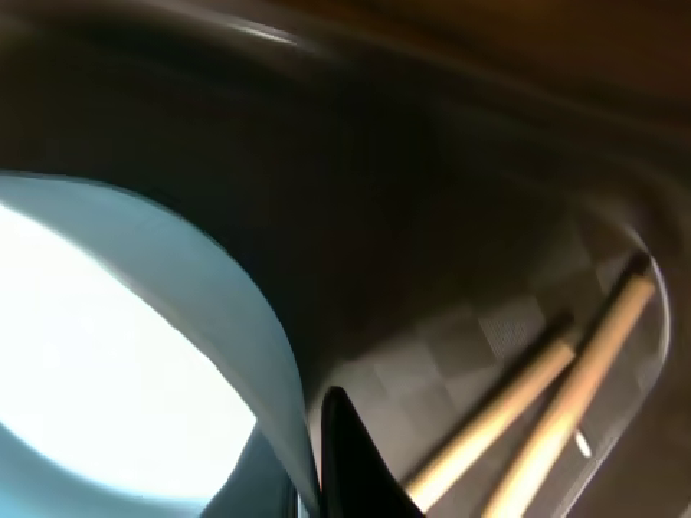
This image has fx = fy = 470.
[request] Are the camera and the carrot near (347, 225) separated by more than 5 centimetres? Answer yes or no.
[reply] No carrot in this image.
